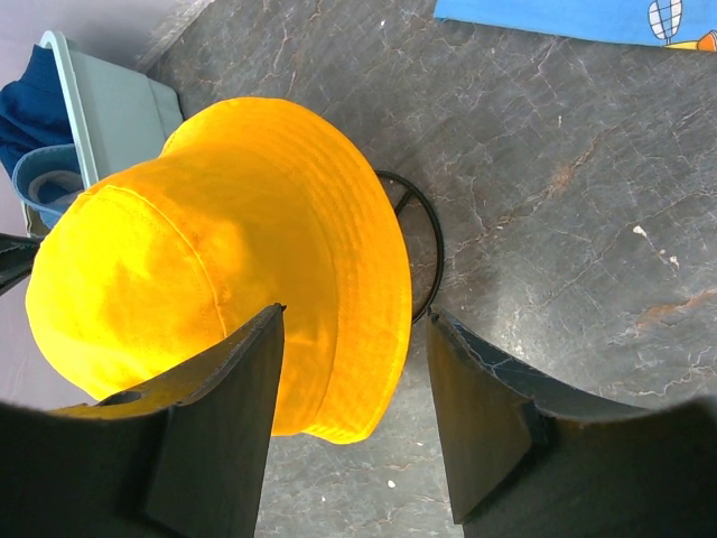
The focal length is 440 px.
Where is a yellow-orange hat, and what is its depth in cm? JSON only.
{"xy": [260, 210], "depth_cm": 22.4}
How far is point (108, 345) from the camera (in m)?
0.194
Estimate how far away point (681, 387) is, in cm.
25.1
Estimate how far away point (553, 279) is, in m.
0.292
